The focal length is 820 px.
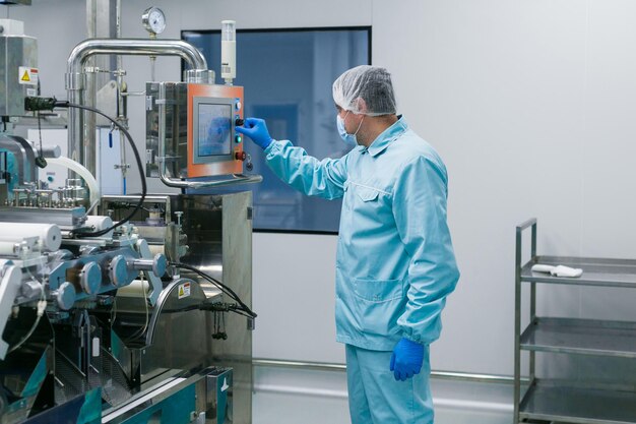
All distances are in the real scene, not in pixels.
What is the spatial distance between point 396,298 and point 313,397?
6.24ft

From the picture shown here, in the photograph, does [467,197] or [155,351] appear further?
[467,197]

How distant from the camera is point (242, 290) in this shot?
335 cm

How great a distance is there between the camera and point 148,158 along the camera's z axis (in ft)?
7.77

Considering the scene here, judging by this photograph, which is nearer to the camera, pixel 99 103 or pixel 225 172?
pixel 225 172

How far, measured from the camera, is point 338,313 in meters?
2.44

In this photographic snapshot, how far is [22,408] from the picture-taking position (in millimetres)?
1623

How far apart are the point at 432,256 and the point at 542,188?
1.70m

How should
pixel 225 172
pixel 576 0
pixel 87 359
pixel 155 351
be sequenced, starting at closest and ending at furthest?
pixel 87 359, pixel 155 351, pixel 225 172, pixel 576 0

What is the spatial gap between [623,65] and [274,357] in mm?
2160

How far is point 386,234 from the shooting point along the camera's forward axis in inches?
92.4

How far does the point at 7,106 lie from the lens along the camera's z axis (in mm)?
1743

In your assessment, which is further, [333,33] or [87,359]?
[333,33]

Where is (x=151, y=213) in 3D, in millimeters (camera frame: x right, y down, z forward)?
(-603, 4, 2973)

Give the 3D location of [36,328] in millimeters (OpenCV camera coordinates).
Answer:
(-563, 233, 1634)

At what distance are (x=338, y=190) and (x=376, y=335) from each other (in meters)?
0.63

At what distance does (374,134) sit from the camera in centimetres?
247

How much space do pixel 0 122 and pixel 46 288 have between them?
0.41 metres

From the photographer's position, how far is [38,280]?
1.59 meters

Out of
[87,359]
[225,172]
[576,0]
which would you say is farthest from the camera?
[576,0]

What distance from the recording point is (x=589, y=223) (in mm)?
3684

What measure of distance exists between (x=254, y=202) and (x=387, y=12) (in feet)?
3.81

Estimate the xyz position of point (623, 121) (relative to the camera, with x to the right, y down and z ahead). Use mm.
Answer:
(1353, -401, 3627)
